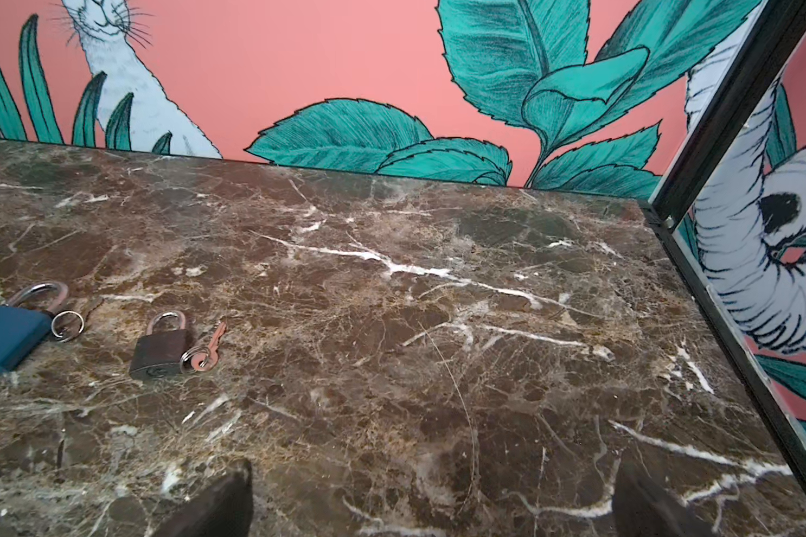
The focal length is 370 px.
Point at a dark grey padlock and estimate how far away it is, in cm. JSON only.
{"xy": [158, 361], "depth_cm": 24.4}
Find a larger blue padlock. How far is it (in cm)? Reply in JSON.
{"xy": [6, 323], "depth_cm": 25.3}
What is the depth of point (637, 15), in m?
0.36
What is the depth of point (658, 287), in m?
0.35
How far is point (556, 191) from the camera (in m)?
0.44
